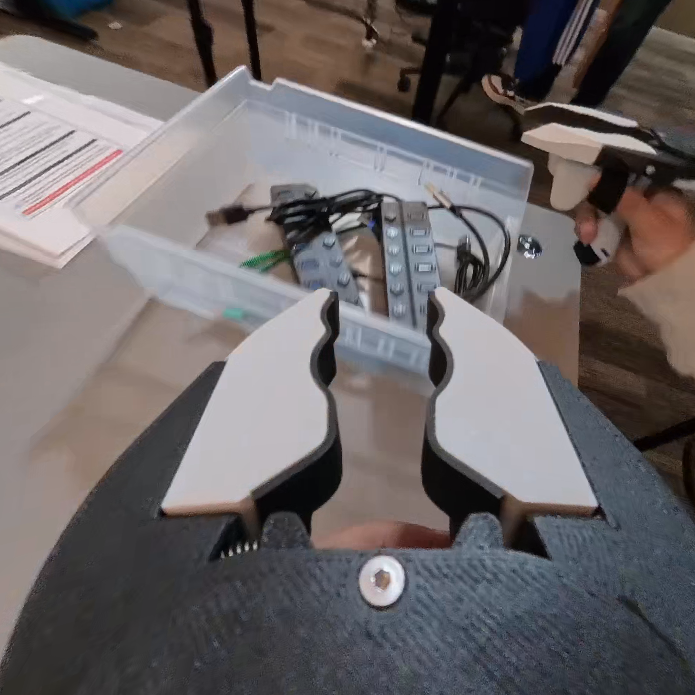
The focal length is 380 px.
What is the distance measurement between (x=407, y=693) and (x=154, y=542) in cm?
4.2

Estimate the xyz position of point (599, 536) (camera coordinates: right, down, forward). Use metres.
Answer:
(0.039, 0.029, 0.057)

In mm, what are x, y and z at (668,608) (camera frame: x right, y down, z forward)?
(43, 34, 49)

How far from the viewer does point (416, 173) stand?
1.158 feet

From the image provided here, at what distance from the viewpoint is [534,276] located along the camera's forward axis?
15.01 inches

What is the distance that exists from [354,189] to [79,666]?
381mm

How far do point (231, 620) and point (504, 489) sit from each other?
4.4 centimetres

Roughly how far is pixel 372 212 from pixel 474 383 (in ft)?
1.08

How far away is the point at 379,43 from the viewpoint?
206.9 centimetres

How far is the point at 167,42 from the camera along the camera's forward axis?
1.86 metres

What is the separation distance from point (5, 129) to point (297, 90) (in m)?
0.32

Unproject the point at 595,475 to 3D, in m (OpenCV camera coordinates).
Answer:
(0.044, 0.022, 0.065)

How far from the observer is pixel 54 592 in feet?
0.20

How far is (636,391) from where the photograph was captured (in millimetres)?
1141

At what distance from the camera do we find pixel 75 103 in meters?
0.45

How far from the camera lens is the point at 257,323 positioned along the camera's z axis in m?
0.31

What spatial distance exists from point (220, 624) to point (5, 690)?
0.03m

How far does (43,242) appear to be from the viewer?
35.8 centimetres
